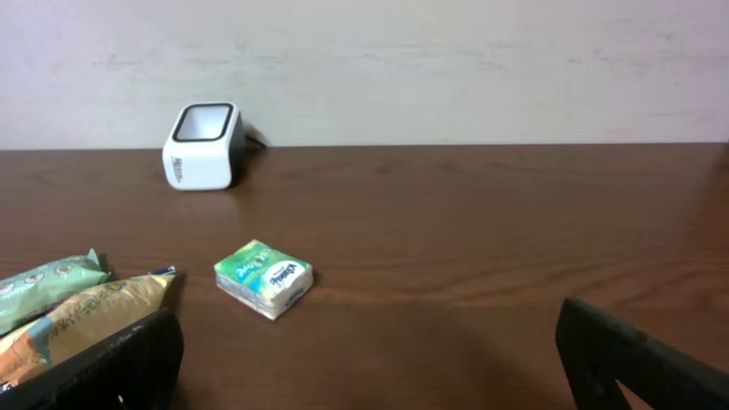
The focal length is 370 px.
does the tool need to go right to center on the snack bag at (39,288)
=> no
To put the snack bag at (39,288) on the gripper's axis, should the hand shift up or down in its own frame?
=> down
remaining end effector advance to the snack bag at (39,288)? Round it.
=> around 17 cm
